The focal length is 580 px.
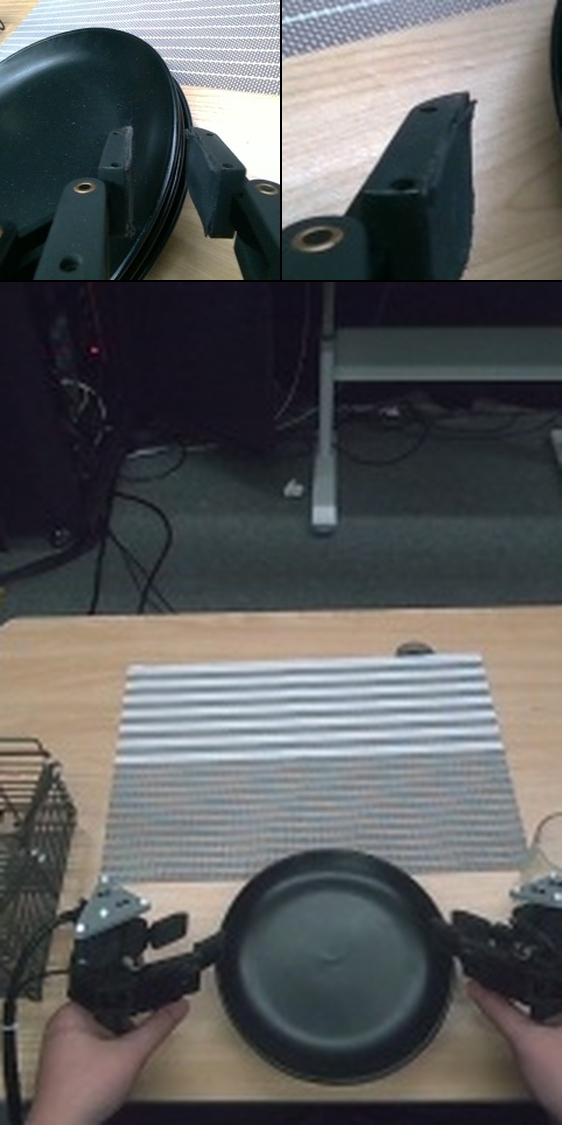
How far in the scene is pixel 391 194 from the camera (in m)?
0.073

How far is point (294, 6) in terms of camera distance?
0.595 ft

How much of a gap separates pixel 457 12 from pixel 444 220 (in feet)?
0.405

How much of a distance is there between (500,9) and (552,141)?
0.172 feet

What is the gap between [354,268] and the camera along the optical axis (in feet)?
0.212

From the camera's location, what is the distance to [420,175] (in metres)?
0.076

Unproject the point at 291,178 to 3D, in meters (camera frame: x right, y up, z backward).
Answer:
(-0.032, -0.009, -0.156)

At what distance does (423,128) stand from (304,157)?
7.6 cm

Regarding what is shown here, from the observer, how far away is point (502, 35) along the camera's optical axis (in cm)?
18.9

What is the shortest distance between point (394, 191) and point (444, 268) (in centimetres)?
1.4

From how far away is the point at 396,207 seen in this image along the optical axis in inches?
2.88

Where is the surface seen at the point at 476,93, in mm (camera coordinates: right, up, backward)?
(17, 14, -176)

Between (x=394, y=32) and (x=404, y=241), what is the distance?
4.65 inches

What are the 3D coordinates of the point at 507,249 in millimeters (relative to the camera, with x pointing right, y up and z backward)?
(23, -29, -154)

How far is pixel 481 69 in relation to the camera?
0.593 feet

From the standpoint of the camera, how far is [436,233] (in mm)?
76

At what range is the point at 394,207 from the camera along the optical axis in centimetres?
7.3

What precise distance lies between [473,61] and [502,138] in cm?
2.8
